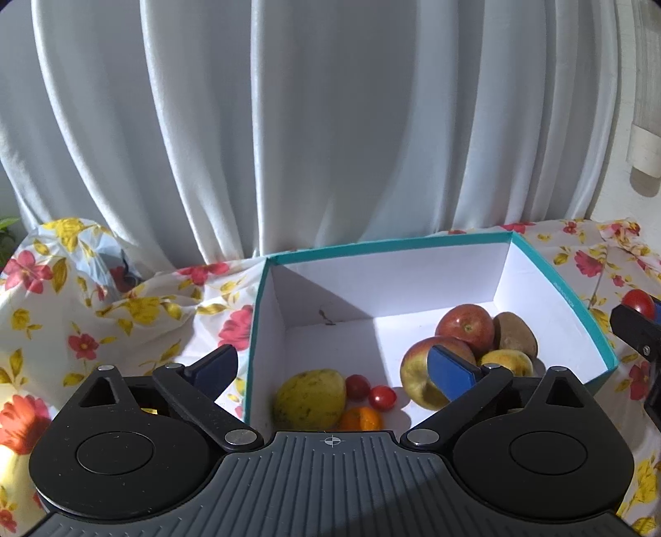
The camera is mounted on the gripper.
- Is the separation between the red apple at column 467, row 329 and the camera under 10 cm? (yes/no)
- No.
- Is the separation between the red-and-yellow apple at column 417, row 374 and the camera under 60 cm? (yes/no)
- Yes.
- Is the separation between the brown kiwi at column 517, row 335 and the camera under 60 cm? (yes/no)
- Yes.
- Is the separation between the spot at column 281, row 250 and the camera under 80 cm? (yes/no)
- Yes.
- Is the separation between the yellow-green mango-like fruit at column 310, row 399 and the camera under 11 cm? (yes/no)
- No.
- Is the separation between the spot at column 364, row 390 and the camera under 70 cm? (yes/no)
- Yes.
